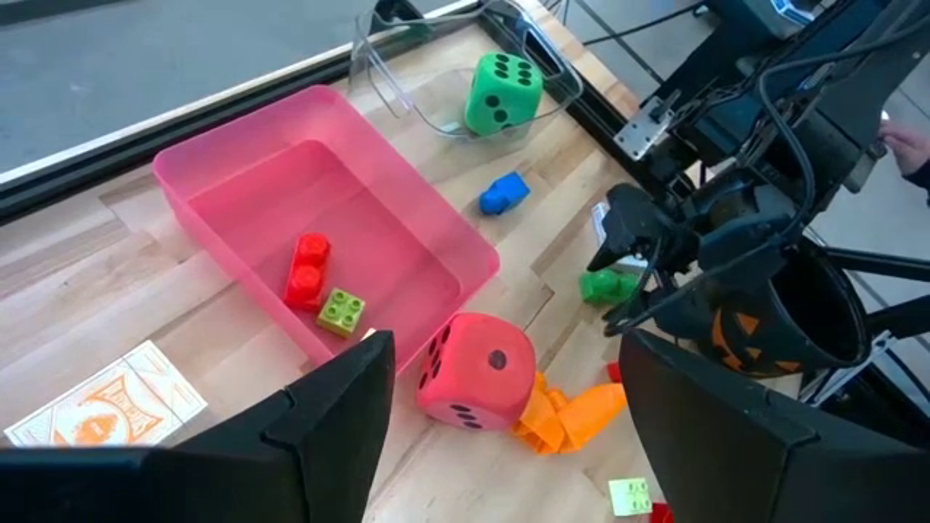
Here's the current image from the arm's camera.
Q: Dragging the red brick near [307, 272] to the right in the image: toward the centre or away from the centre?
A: toward the centre
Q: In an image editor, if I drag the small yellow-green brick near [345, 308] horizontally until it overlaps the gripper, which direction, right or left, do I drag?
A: right
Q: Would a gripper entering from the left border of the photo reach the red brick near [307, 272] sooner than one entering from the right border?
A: yes
